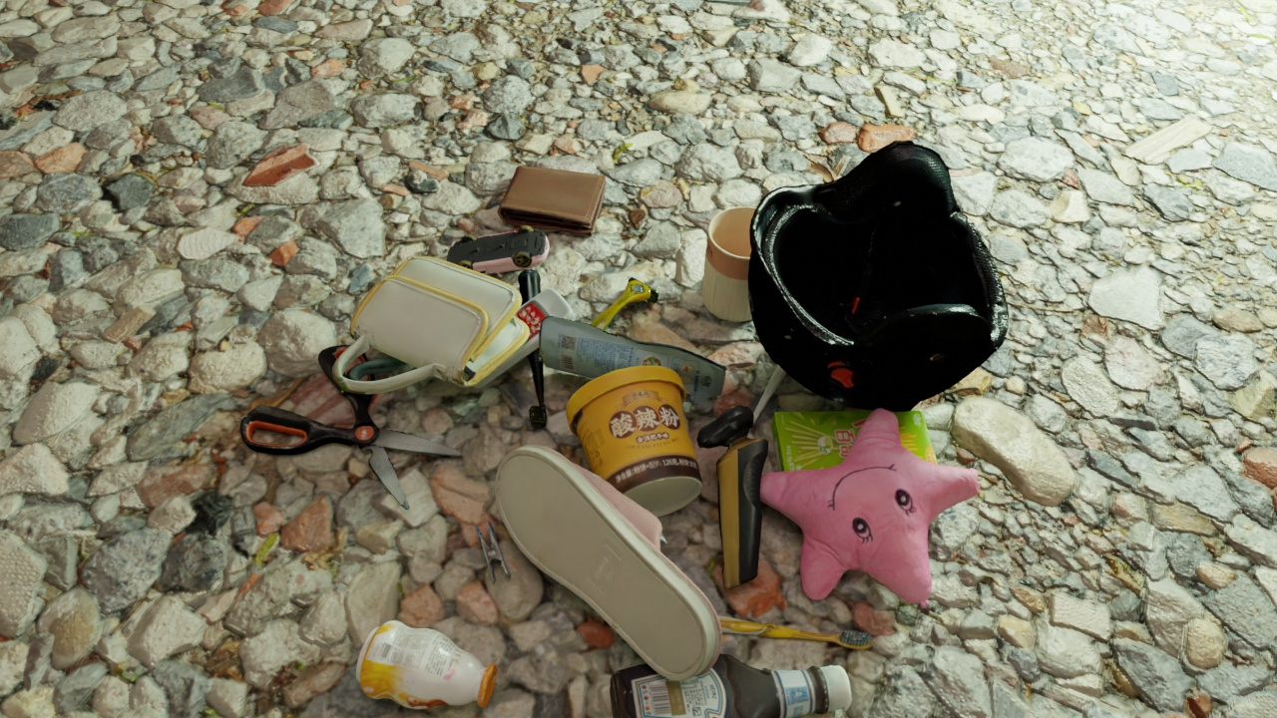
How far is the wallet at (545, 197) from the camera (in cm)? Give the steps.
Edge pixels: (504, 193), (600, 206)
Actual size across the line of sight ≈ 12.2 cm
Size in pixels = √((600 − 504)² + (206 − 193)²) = 97 px
Focal length ≈ 920 px
Depth = focal length × actual size / size in pixels = 920 × 12.2 / 97 = 115.7 cm
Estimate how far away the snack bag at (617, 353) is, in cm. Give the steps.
Edge pixels: (539, 336), (722, 389)
Actual size across the line of sight ≈ 19.4 cm
Size in pixels = √((722 − 539)² + (389 − 336)²) = 191 px
Depth = focal length × actual size / size in pixels = 920 × 19.4 / 191 = 93.4 cm
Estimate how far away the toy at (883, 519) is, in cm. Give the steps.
Edge pixels: (760, 490), (979, 490)
Actual size across the line of sight ≈ 20.2 cm
Size in pixels = 979 − 760 = 219 px
Depth = focal length × actual size / size in pixels = 920 × 20.2 / 219 = 84.9 cm
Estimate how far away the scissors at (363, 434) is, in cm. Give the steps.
Edge pixels: (332, 346), (449, 457)
Actual size across the line of sight ≈ 16.4 cm
Size in pixels = √((449 − 332)² + (457 − 346)²) = 161 px
Depth = focal length × actual size / size in pixels = 920 × 16.4 / 161 = 93.7 cm
